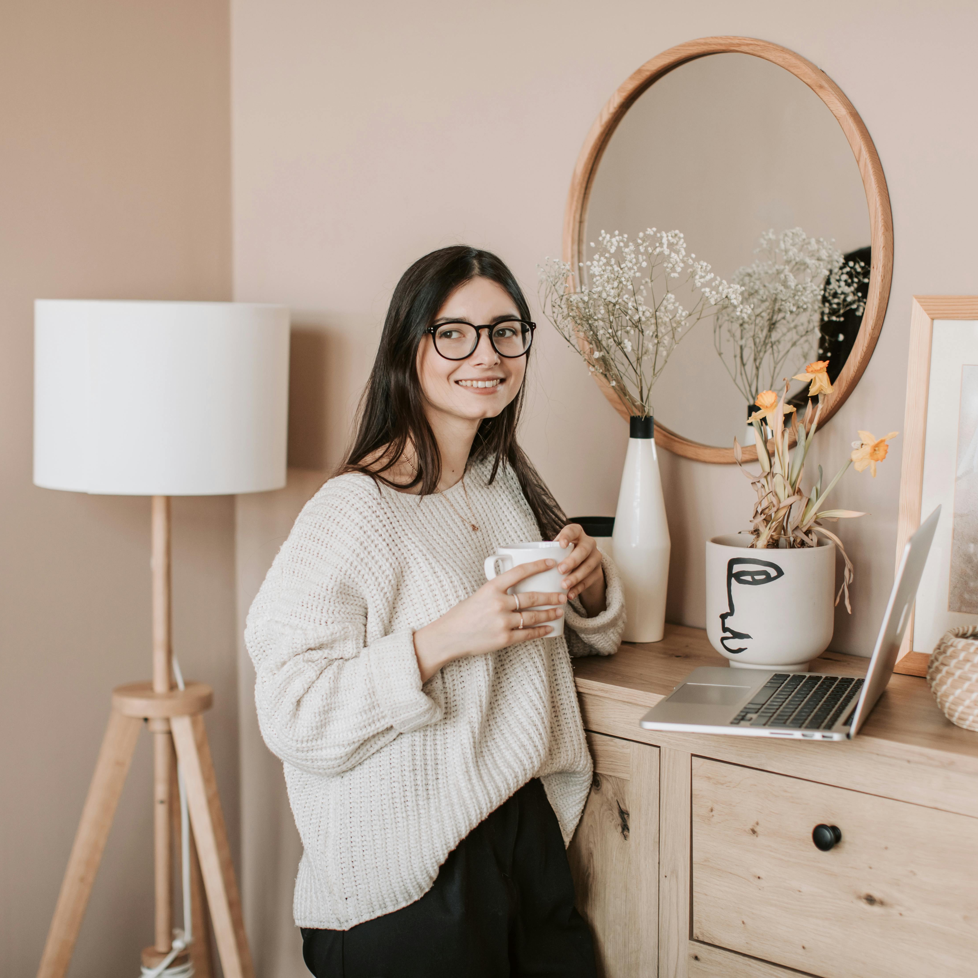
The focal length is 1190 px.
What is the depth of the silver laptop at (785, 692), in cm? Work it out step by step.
Edges: (640, 723), (936, 524)
Physical span ≈ 40.8 cm
Apparent span = √((936 − 640)² + (723 − 524)²) = 357 px
Distance = focal length × physical span ÷ apparent span = 1190 × 40.8 ÷ 357 = 136.0 cm
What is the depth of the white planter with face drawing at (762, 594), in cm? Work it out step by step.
Edges: (749, 535), (750, 668)
Physical span ≈ 17.8 cm
Apparent span = √((750 − 749)² + (668 − 535)²) = 133 px
Distance = focal length × physical span ÷ apparent span = 1190 × 17.8 ÷ 133 = 159.3 cm
